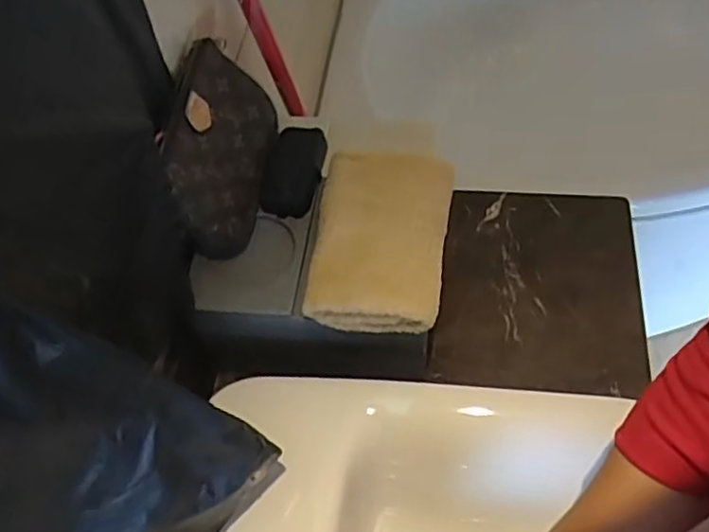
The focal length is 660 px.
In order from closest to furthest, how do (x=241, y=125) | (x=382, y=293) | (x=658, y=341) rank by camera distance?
1. (x=382, y=293)
2. (x=241, y=125)
3. (x=658, y=341)

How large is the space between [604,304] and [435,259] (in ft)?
0.817

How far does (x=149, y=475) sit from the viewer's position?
42.2 centimetres

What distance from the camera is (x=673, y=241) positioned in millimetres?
1191

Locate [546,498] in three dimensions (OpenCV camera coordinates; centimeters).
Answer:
(16.9, 20.4, 57.4)

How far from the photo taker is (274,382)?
59.4 cm

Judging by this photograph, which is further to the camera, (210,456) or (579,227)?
(579,227)

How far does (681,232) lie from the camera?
1.171m

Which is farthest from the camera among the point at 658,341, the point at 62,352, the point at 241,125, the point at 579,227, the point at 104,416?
the point at 658,341

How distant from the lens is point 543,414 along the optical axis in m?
0.575

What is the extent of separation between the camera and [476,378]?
694 mm

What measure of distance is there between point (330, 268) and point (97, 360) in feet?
0.830

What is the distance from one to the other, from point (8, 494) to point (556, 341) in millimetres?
541

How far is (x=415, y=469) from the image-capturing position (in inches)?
23.14

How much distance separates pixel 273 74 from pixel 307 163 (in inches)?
7.66

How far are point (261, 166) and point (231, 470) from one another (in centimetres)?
33.3

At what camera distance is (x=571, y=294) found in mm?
741

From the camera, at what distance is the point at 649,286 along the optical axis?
1.279m

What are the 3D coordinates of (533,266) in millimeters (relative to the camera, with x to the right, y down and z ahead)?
(211, 1, 769)

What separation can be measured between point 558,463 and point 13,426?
432 mm

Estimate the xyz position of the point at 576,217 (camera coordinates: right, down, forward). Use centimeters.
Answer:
(27.7, -6.1, 81.1)

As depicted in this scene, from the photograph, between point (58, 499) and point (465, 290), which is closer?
point (58, 499)

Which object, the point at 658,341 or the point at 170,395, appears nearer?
the point at 170,395
